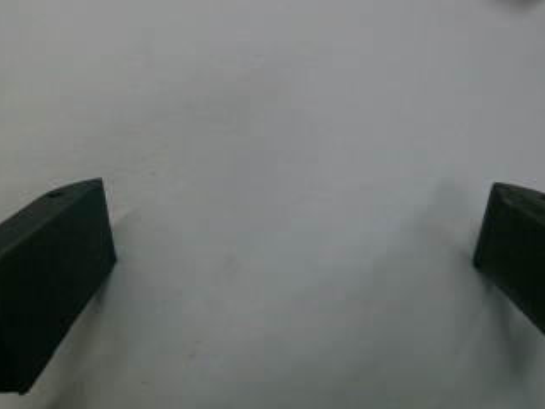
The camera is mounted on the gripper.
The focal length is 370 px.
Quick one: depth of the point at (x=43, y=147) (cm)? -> approx. 10.7 cm
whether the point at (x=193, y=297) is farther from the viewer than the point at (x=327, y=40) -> no
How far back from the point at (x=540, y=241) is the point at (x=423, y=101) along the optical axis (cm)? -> approx. 5.3 cm
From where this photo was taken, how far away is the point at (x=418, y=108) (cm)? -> approx. 11.8 cm
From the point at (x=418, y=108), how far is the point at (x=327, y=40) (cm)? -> approx. 4.0 cm
